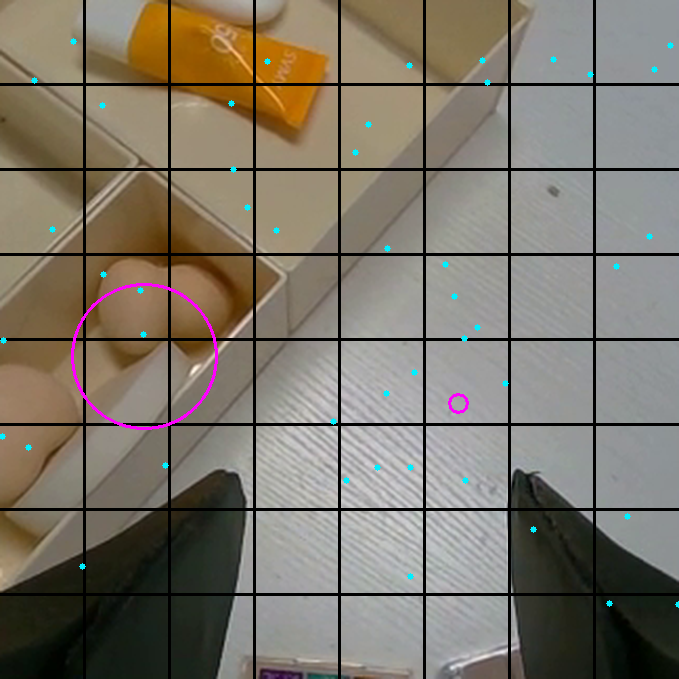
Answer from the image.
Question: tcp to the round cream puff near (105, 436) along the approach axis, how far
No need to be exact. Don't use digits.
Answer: Eight centimetres

